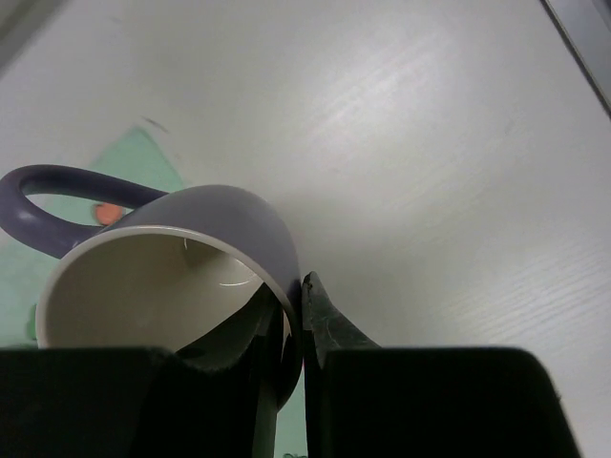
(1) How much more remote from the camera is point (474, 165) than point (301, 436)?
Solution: 20.1 cm
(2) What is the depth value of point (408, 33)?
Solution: 25.2 cm
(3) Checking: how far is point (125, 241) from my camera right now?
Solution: 14.2 cm
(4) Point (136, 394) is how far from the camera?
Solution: 3.1 cm
